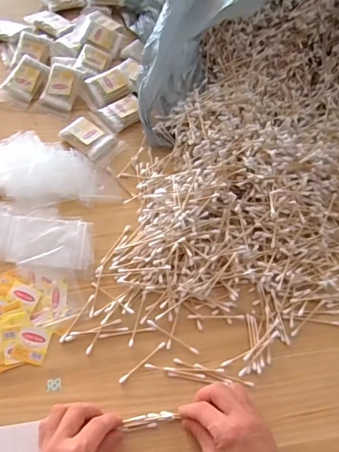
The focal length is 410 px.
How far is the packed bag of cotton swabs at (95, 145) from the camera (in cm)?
64.5
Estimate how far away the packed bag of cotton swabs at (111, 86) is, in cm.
69.3
